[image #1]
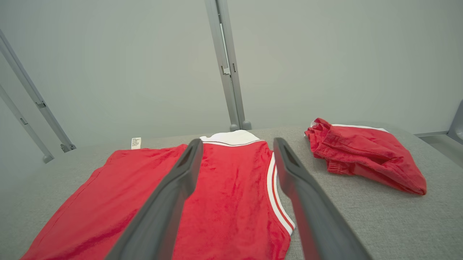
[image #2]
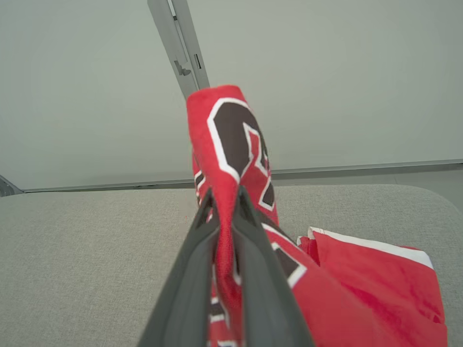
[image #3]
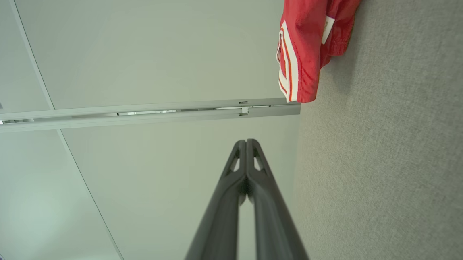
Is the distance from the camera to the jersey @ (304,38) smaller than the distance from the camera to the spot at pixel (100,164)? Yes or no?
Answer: yes
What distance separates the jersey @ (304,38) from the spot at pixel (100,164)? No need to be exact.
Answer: 860 millimetres
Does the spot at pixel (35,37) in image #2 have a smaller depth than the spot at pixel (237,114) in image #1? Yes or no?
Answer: yes
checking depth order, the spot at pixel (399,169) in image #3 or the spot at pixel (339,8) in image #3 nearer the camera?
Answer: the spot at pixel (399,169) in image #3
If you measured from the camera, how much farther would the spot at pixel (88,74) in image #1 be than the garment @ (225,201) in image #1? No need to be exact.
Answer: 520 millimetres
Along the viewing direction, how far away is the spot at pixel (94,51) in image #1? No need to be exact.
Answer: 733 millimetres
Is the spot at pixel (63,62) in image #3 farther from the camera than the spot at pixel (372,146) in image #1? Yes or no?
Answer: yes
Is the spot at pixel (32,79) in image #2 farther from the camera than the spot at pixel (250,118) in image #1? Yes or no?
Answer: no
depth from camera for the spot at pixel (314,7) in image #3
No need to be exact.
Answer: 179 millimetres
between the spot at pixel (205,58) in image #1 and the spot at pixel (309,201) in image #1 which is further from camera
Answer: the spot at pixel (205,58) in image #1
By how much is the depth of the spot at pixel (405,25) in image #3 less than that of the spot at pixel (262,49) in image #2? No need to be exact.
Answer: 379 millimetres
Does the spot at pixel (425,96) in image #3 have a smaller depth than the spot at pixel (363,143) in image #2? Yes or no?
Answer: yes
